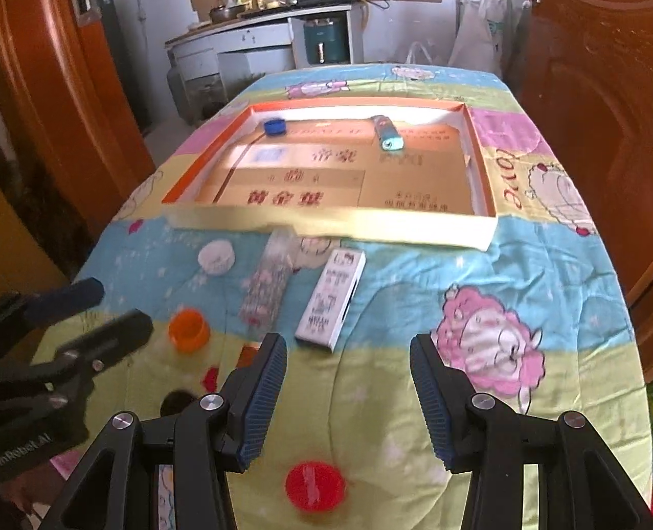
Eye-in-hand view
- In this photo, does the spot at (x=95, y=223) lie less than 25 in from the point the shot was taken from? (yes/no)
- Yes
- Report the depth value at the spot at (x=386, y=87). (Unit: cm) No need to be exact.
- Approximately 48 cm
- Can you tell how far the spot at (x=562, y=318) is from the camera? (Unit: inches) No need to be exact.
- Approximately 7 in
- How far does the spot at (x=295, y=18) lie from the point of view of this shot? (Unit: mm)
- Approximately 1336 mm
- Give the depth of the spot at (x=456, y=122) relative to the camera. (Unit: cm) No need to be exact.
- Approximately 35 cm
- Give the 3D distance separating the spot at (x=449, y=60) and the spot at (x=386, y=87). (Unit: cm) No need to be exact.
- Approximately 129 cm
